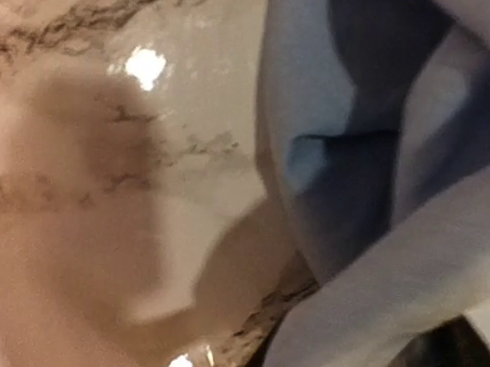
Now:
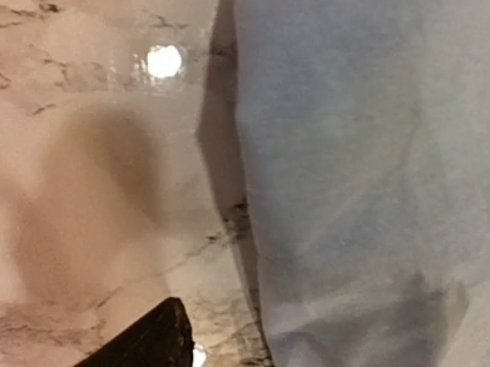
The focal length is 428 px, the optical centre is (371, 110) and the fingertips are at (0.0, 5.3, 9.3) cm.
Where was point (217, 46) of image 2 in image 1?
[198, 143]
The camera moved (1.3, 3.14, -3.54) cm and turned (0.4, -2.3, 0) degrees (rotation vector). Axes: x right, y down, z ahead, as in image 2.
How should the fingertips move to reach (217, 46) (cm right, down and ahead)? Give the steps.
Same point in image 1: (198, 143)
Lens distortion: large, but it has little effect on this depth
Without the rotation = (198, 143) rotated by (-0.4, 2.3, 0) degrees = (218, 145)
Disparity in y = 145 - 46 = 99 px
Pixels from centre = 145 - 110 = 35 px
Depth = (focal length * move down - pixels from centre * move ahead) / disparity = (428 * 3.14 - 35 * (-3.54)) / 99 = (1343.92 - (-123.9)) / 99 = 1467.82 / 99 = 14.8 cm
Right of the camera: about -5.6 cm
Down from the camera: about -2.3 cm
From the fingertips = (right, down, depth) - fingertips = (-5.6, -2.3, 14.8) - (0.0, 5.3, 9.3) = (-5.6, -7.6, 5.5) cm
If I closed now, would that point be between the fingertips? no
